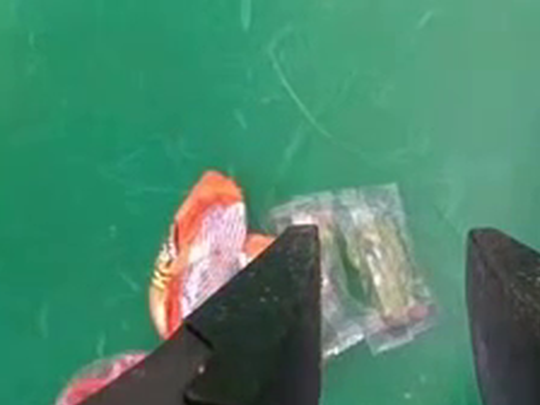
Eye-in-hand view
Q: Find the distance between the surface at <51, 39> and the camera. No need to be exact.
A: It's roughly 0.40 m from the lens.
Q: What's the camera depth reading for the surface at <362, 61>? No need to be exact.
A: About 0.39 m from the camera.
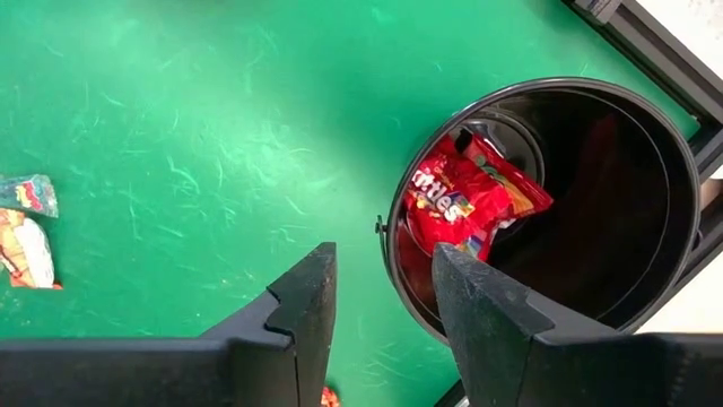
Q: Find the distance between the surface at <306, 363> and the camera. No need to be exact.
A: It's roughly 0.07 m from the lens.
Q: What's the camera depth reading for the surface at <415, 33>? No need to be exact.
A: About 0.26 m from the camera.
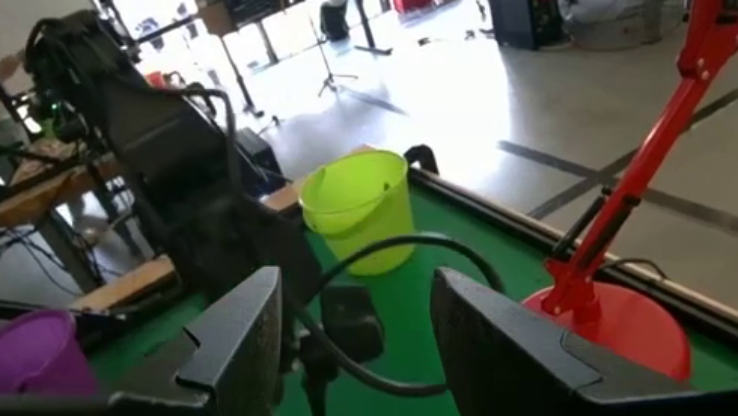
Q: Find the distance between the surface at <553, 140> and the camera. No need to be exact.
A: It's roughly 2.48 m from the lens.
Q: What's the camera depth reading for the surface at <267, 371>? No need to be exact.
A: About 0.09 m from the camera.
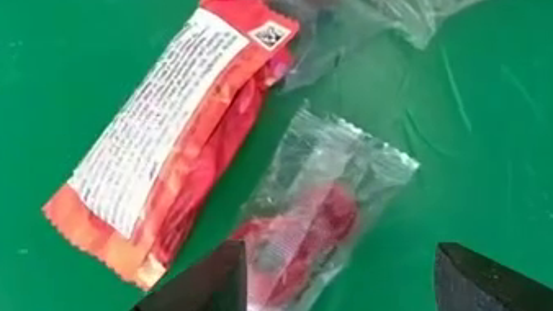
Q: Find the distance between the surface at <437, 136> and the camera. No need to be exact.
A: It's roughly 0.16 m from the lens.
Q: What's the camera depth reading for the surface at <527, 45>? No need to be exact.
A: About 0.16 m from the camera.
